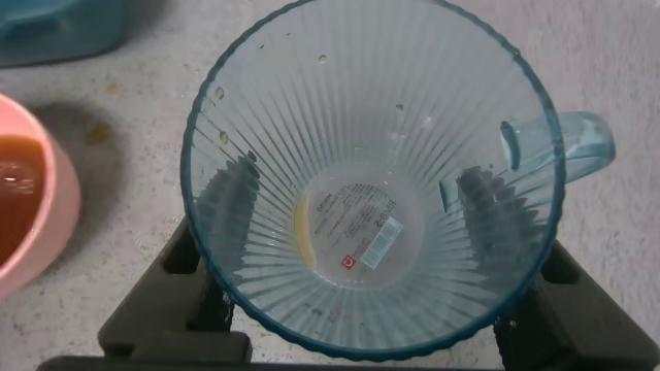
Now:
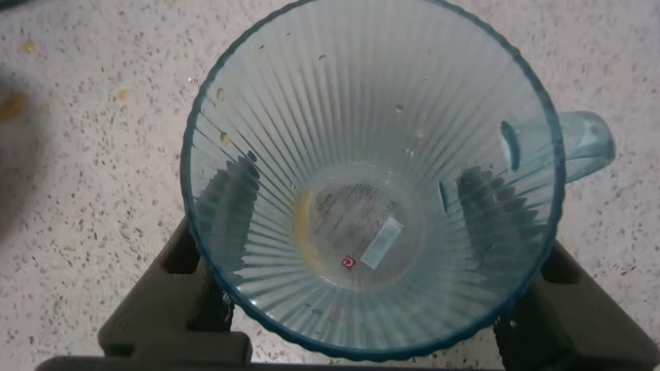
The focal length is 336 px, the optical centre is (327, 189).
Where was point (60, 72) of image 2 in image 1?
[137, 109]
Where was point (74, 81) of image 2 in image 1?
[149, 117]
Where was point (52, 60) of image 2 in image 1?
[131, 99]
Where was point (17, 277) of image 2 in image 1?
[103, 268]
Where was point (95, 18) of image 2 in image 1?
[166, 68]
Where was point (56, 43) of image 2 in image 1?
[134, 86]
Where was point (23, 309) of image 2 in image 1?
[108, 293]
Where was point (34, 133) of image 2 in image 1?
[117, 156]
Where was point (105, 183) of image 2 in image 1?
[173, 199]
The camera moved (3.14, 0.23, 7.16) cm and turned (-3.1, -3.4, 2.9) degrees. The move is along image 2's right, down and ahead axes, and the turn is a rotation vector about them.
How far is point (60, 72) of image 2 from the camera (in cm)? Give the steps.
In image 1: (137, 109)
Lens distortion: small
Corrected for the turn = (137, 109) rotated by (3.1, 3.4, -2.9) degrees = (156, 101)
Shift in x = 156 - 60 = 96 px
Pixels from centre = 156 - 327 = -171 px
Depth = (focal length · move right - pixels from centre · move ahead) / shift = (336 · 3.14 - (-171) · 7.16) / 96 = (1055.04 - (-1224.36)) / 96 = 2279.4 / 96 = 23.7 cm
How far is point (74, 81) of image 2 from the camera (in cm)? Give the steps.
In image 1: (149, 117)
Lens distortion: small
Corrected for the turn = (149, 117) rotated by (3.1, 3.4, -2.9) degrees = (168, 109)
Shift in x = 168 - 74 = 94 px
Pixels from centre = 168 - 327 = -159 px
Depth = (focal length · move right - pixels from centre · move ahead) / shift = (336 · 3.14 - (-159) · 7.16) / 94 = (1055.04 - (-1138.44)) / 94 = 2193.48 / 94 = 23.3 cm
